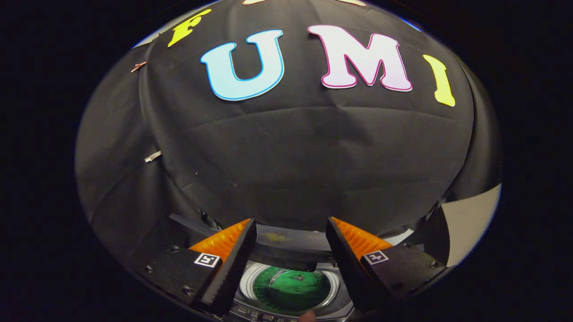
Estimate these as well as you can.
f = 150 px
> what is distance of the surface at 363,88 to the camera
36.9 cm
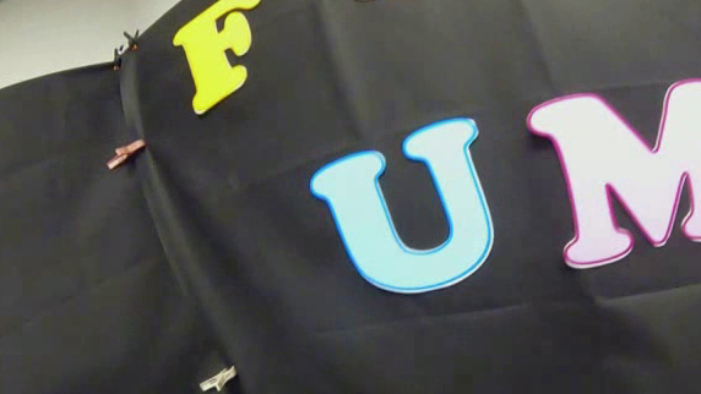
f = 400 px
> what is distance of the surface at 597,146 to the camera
55.1 cm
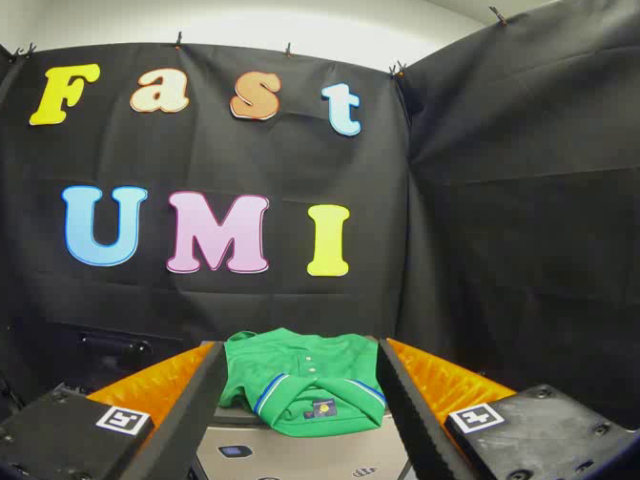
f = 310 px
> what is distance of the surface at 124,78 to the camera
89.5 cm
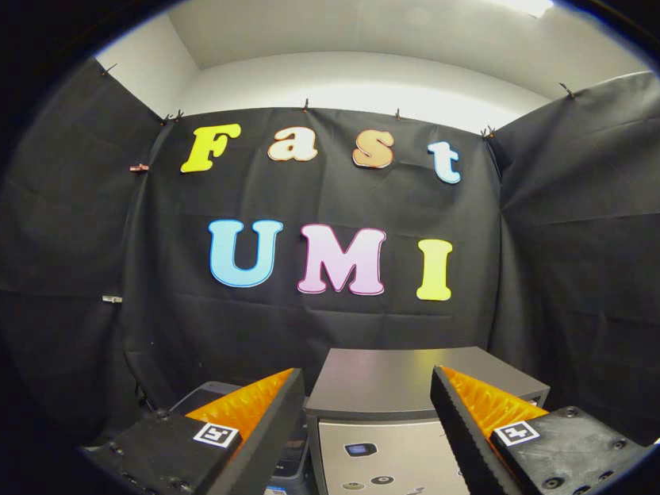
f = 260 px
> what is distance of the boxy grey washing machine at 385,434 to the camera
24.9 cm
